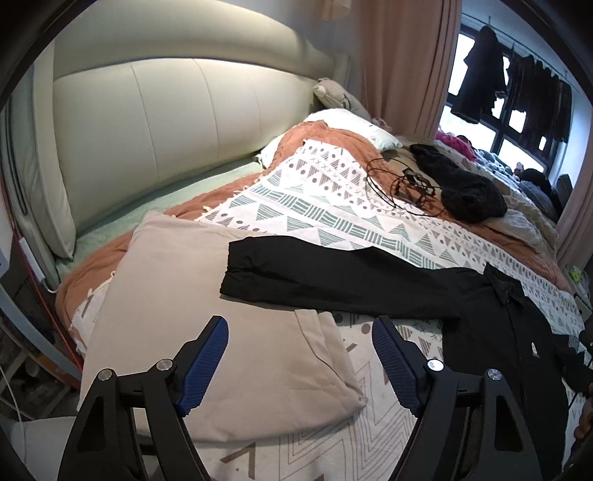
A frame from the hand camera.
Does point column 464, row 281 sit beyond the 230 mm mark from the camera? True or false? True.
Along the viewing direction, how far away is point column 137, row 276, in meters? About 0.272 m.
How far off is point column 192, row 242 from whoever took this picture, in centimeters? About 36.2 cm.
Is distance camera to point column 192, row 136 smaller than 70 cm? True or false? True.
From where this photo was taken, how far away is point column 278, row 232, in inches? About 18.8 in.
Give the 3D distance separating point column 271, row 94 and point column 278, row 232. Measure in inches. About 25.2 in.
